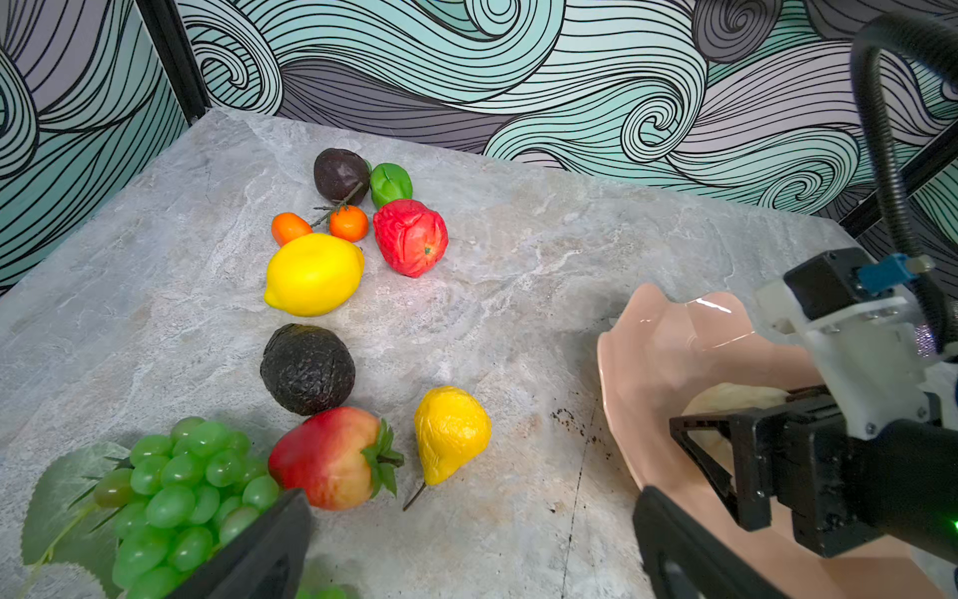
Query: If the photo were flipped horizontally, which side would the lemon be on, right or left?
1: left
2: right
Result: 2
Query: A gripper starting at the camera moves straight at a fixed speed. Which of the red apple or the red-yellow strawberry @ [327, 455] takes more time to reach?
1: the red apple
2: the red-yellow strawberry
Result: 1
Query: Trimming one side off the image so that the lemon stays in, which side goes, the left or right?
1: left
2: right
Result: 2
